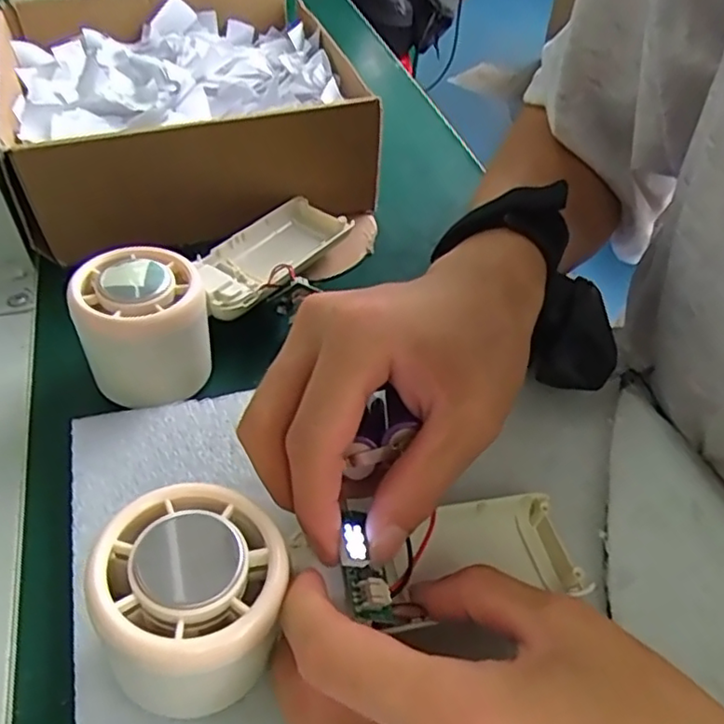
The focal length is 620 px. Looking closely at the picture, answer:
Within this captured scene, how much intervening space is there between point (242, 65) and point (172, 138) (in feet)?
0.367

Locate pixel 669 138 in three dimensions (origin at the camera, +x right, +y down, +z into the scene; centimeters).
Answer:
(13.8, -10.0, 28.9)

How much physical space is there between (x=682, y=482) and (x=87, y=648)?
23.6cm

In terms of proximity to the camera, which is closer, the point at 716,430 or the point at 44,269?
the point at 716,430

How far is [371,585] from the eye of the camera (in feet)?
0.616

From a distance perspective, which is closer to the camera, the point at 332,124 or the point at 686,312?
the point at 686,312

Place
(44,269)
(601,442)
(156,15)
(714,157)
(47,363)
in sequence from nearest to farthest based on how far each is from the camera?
(714,157), (601,442), (47,363), (44,269), (156,15)

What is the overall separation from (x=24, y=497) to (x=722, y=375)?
0.914 ft

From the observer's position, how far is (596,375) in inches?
10.65

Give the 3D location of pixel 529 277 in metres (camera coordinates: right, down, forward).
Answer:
(0.066, -0.033, 0.249)

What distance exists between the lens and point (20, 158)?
0.310 m

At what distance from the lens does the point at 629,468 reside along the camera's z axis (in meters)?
0.258

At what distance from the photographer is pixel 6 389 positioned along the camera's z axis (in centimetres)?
29.4

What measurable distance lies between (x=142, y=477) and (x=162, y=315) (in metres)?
0.067

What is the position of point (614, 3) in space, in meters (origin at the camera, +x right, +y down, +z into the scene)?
(0.113, -0.160, 0.293)

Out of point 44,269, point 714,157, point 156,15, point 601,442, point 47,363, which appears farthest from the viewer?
point 156,15

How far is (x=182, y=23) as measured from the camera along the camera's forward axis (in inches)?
18.31

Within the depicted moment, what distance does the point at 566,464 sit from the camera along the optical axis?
0.268 metres

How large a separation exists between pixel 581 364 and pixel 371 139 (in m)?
0.188

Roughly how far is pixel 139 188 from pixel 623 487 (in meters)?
0.285

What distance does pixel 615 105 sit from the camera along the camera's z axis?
1.084 ft

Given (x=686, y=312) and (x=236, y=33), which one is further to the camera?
(x=236, y=33)

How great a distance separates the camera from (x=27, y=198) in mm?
329
